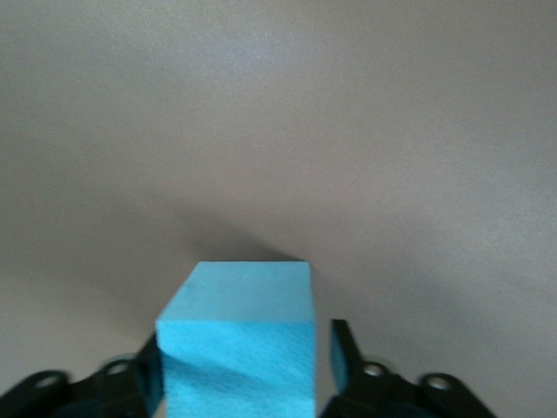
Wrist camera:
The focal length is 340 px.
The estimated depth of the blue block located at (235, 339) from the camera is 12.0 centimetres.
Along the camera's viewing axis, the point at (302, 117) is 16.4 centimetres out.
The z-distance from the camera to the point at (382, 63) is 15.9 centimetres.
The picture puts the point at (100, 179) at a depth of 17.2 centimetres.
The camera is separated from the point at (37, 199) by 17.4 centimetres.
The camera sees the point at (486, 81) at a depth of 15.9 centimetres.
